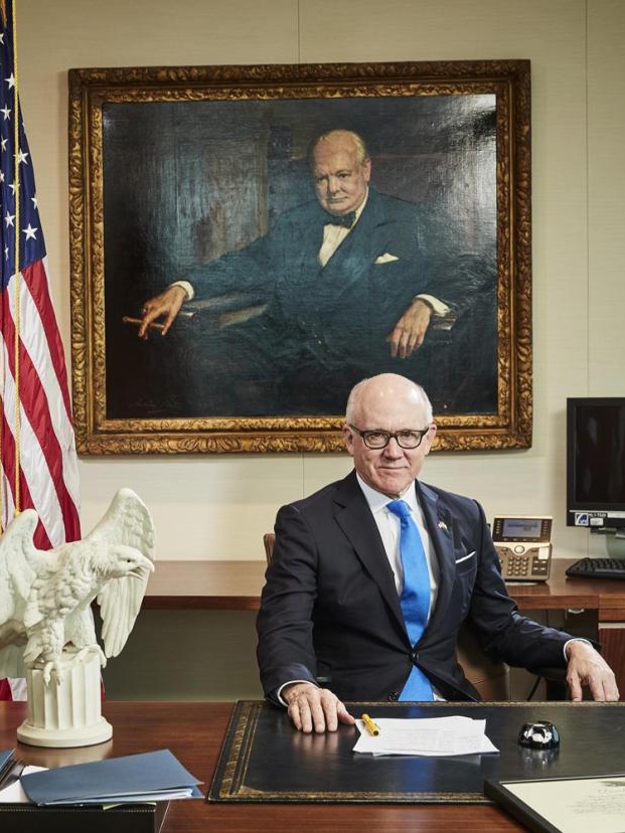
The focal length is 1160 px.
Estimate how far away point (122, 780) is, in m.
1.70
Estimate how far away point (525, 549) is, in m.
3.68
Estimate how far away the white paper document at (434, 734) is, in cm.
195.7
